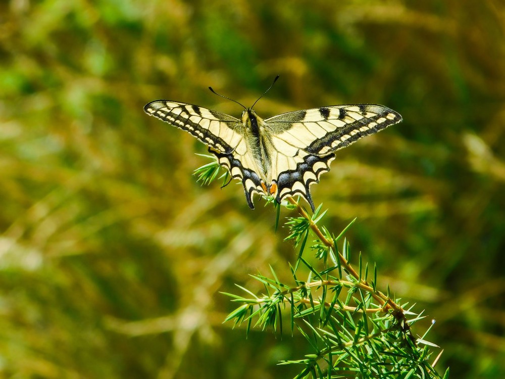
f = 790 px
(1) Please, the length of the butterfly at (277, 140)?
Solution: Based on the photo, the length of the butterfly at (277, 140) is estimated at 7.2 centimetres.
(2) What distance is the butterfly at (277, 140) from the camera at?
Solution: From the lens, the butterfly at (277, 140) is about 23.7 centimetres away.
